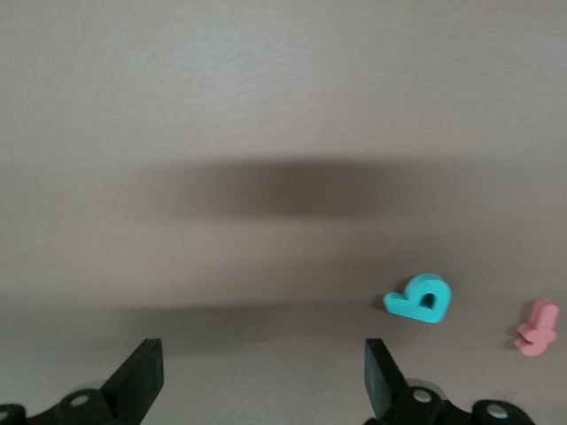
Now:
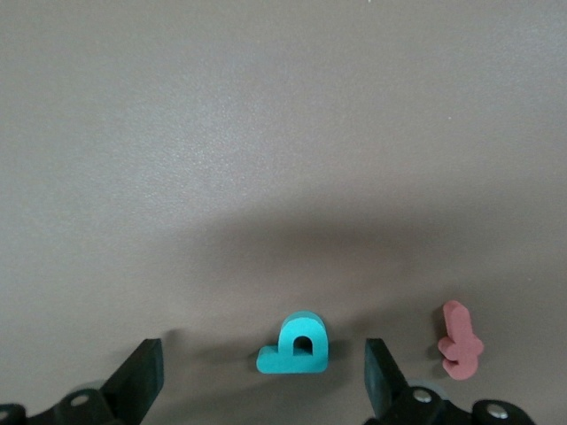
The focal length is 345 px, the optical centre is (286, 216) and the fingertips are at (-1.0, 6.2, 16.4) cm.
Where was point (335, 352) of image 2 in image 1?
[450, 312]
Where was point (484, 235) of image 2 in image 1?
out of view
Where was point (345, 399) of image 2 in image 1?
[430, 349]
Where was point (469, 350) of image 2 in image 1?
[543, 337]
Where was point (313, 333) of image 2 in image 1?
[440, 293]
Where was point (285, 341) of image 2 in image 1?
[415, 293]
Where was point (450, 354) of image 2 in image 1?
[529, 336]
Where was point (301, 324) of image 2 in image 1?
[434, 284]
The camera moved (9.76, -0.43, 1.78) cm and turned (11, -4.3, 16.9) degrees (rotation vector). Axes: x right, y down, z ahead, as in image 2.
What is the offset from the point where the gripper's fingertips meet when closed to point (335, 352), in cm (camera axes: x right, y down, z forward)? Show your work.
Match in image 1: (450, 312)
Lens distortion: small
With the camera's turn undone = (450, 312) rotated by (-11, 4.3, -16.9) degrees = (528, 330)
Disparity in x = 528 - 335 = 193 px
Pixels from centre = 528 - 286 = 242 px
Depth = (focal length · move right - pixels from centre · move ahead) / disparity = (345 · 9.76 - 242 · 1.78) / 193 = (3367.2 - 430.76) / 193 = 2936.44 / 193 = 15.2 cm
Right of the camera = (x - centre x) · depth / focal length = (335 - 286) · 15.2 / 345 = 2.2 cm
Down from the camera = (y - centre y) · depth / focal length = (352 - 216) · 15.2 / 345 = 6.0 cm
Offset = (right, down, depth) - fingertips = (2.2, 6.0, 15.2) - (-1.0, 6.2, 16.4) = (3.2, -0.2, -1.2) cm
Would closing now pinch that exact spot? maybe
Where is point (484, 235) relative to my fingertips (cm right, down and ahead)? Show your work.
Match in image 1: out of view, so can't triangulate
Depth by eye ≈ 15.6 cm
Right of the camera ≈ 9.1 cm
Down from the camera ≈ 0.9 cm
Offset = (right, down, depth) - fingertips = (9.1, 0.9, 15.6) - (-1.0, 6.2, 16.4) = (10.1, -5.3, -0.8) cm
Would closing now pinch that exact spot? no
